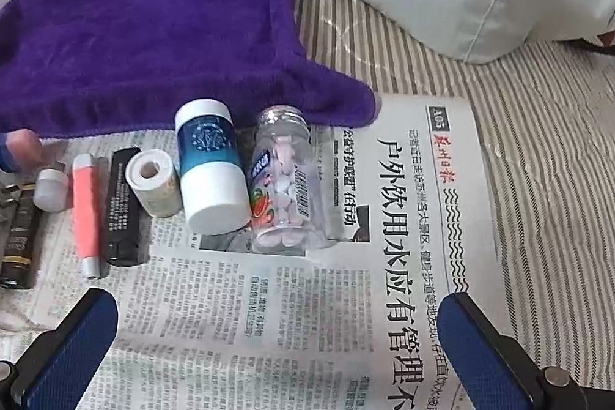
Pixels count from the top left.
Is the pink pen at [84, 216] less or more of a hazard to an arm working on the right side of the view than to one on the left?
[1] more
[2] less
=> 2
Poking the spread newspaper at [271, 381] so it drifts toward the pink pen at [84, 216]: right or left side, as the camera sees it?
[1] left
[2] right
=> 2
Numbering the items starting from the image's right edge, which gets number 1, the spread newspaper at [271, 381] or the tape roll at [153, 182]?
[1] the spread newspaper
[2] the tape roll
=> 1
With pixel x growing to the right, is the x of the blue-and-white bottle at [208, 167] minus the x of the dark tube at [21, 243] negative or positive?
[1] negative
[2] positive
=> 2
